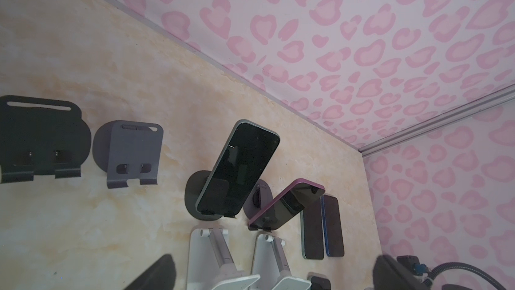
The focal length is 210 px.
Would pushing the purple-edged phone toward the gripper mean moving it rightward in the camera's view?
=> No.
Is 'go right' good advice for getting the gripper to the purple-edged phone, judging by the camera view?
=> Yes.
